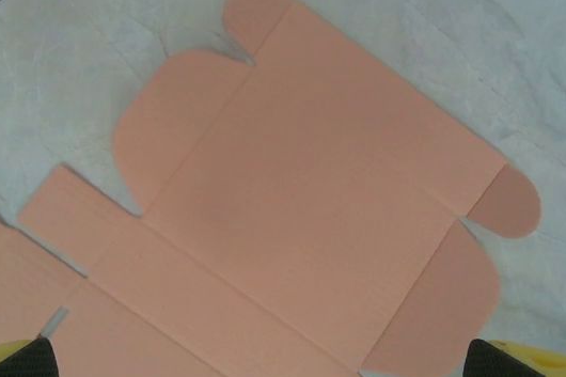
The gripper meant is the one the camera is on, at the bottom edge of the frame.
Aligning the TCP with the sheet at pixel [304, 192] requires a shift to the right.
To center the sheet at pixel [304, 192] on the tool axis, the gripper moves 3 cm to the right and 2 cm down.
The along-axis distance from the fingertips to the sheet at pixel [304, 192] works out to 14 cm.
